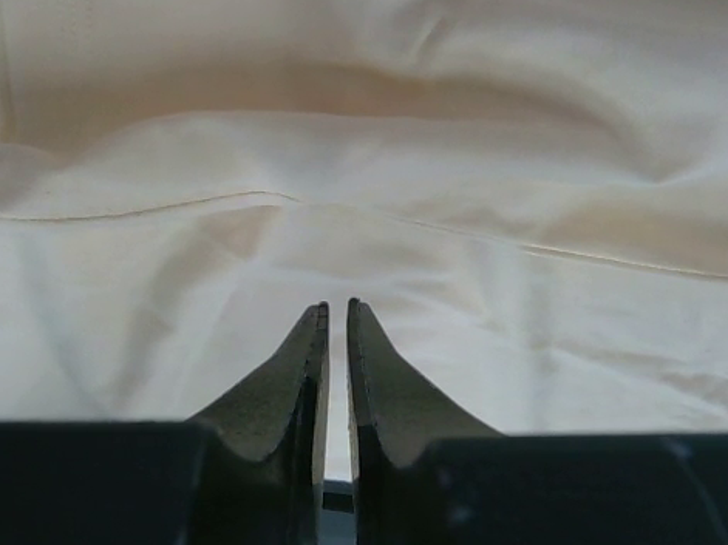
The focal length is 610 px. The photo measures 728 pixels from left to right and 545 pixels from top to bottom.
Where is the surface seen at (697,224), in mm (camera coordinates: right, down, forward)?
(124, -18, 226)

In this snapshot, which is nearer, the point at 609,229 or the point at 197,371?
the point at 609,229

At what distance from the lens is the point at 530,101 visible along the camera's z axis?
18.5 cm

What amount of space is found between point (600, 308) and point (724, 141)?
0.281 ft

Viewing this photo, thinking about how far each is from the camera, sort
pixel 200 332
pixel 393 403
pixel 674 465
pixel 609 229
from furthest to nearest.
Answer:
pixel 200 332 → pixel 609 229 → pixel 393 403 → pixel 674 465

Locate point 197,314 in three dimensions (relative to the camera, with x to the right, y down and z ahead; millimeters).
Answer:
(-66, 16, 239)

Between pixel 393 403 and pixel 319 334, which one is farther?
pixel 319 334

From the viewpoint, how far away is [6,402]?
273 millimetres

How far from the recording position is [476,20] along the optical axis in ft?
0.54

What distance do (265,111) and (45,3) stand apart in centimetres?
6.4

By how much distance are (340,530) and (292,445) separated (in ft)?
1.14

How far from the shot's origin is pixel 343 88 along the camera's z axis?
0.581ft

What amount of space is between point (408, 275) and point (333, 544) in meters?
0.25

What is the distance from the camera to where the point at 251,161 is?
0.589ft

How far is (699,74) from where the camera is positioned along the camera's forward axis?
18.3cm

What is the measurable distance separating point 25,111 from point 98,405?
15.5cm

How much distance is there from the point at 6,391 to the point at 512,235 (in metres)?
0.23

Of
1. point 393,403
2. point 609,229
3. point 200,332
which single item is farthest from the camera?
point 200,332

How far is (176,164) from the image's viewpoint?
0.583 ft

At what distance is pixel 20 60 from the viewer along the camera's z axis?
6.38 inches

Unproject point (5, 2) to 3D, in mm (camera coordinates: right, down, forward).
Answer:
(-94, -71, 151)

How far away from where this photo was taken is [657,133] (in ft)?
0.63

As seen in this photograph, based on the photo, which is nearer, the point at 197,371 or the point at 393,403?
the point at 393,403
